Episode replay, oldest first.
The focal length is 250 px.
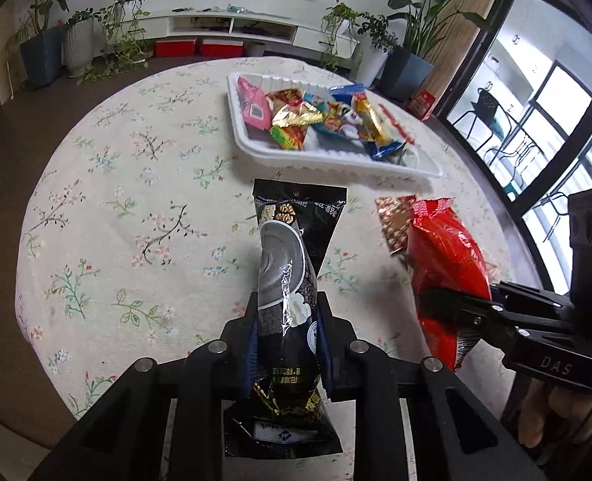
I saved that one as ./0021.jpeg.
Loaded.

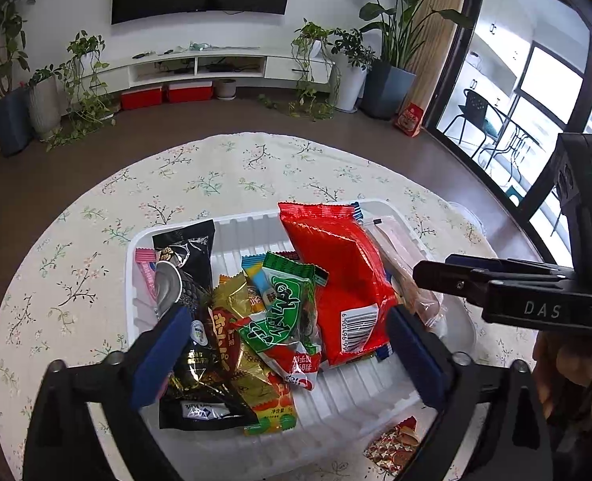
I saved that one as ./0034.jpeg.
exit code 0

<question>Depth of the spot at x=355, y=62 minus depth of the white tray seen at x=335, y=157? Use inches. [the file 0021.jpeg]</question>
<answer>59.1</answer>
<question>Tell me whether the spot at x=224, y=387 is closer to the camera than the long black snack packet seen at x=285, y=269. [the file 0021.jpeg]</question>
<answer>yes</answer>
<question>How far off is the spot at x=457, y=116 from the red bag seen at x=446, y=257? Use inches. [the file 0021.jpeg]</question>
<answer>119.3</answer>
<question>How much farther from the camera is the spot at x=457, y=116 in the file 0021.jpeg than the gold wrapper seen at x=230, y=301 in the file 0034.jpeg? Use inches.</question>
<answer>77.0</answer>
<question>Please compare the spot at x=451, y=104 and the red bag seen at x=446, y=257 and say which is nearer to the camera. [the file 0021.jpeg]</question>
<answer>red bag seen at x=446, y=257</answer>
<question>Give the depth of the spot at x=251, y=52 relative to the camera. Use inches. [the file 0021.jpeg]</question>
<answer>61.7</answer>
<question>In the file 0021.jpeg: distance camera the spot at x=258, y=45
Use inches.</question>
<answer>60.1</answer>
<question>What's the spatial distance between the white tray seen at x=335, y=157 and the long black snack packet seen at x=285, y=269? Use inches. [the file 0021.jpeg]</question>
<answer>5.9</answer>
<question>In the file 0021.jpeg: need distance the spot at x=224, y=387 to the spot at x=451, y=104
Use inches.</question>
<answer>121.0</answer>
